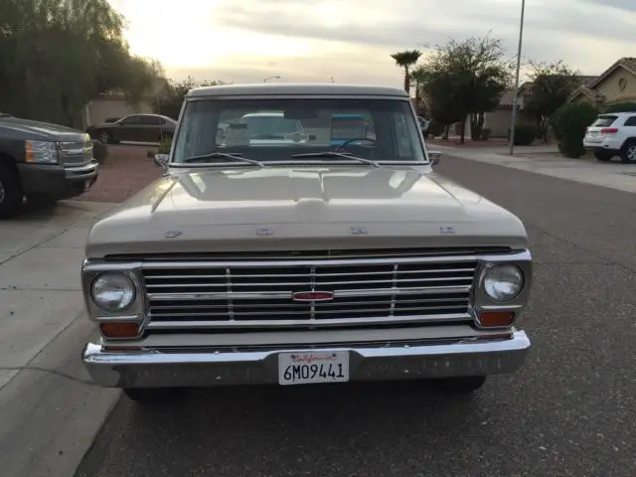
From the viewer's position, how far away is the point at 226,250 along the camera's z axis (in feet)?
9.29

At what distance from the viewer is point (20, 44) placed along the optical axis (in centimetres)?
1656

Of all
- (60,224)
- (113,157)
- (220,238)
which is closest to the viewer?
(220,238)

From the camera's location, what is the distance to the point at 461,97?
38.7 meters

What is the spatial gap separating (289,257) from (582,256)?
581 cm

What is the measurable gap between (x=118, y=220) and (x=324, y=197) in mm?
990

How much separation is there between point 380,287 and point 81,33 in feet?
56.6

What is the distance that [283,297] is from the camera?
9.55 ft

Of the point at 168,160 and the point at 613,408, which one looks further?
the point at 168,160

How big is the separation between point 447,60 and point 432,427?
3872 centimetres

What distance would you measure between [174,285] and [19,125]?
7.19 metres

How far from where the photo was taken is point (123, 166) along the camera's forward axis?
18719 millimetres

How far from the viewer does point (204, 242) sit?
2801mm

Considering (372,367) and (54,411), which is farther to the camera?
(54,411)

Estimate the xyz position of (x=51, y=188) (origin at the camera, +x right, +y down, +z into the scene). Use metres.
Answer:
(-3.68, -0.69, 8.84)

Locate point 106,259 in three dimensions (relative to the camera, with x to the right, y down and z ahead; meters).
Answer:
(-0.95, 0.10, 2.89)

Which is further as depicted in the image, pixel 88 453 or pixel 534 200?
pixel 534 200

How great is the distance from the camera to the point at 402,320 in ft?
9.86

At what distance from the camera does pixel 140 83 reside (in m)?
24.6

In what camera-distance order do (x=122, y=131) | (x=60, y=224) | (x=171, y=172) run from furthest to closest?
(x=122, y=131) → (x=60, y=224) → (x=171, y=172)

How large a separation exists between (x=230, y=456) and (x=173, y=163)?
208cm

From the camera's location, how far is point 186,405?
12.4ft

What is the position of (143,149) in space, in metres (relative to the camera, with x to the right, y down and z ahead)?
(-7.23, -3.69, 26.59)
